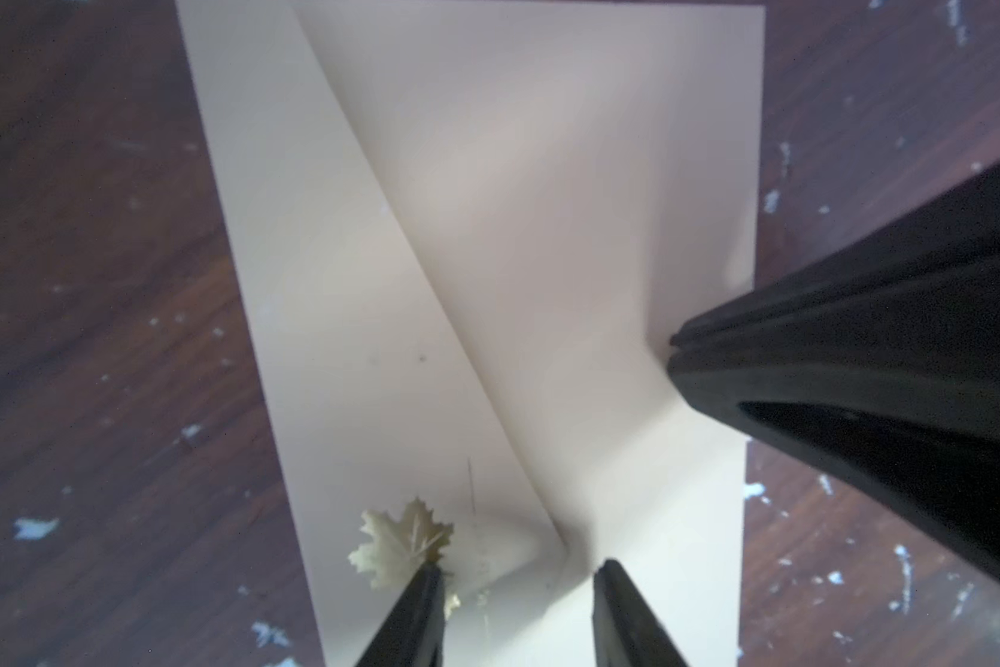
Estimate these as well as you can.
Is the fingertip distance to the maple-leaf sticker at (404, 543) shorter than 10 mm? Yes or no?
No

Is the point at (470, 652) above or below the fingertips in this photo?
Below

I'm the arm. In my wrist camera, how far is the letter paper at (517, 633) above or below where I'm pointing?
Down 23 mm

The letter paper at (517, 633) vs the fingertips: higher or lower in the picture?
Lower

